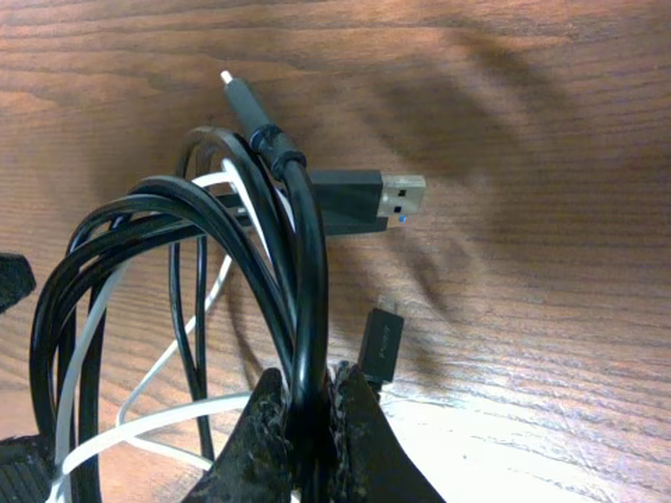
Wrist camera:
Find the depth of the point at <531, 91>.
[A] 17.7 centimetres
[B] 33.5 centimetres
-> [A] 17.7 centimetres
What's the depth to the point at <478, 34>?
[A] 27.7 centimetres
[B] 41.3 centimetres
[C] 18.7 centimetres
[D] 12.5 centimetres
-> [C] 18.7 centimetres
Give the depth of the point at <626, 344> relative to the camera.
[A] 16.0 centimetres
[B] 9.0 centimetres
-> [A] 16.0 centimetres
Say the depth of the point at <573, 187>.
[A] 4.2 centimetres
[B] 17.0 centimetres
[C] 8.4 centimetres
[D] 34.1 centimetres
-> [B] 17.0 centimetres
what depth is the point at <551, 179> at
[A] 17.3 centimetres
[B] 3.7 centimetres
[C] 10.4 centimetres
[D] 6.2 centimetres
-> [A] 17.3 centimetres
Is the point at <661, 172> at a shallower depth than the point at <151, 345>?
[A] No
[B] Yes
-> [B] Yes
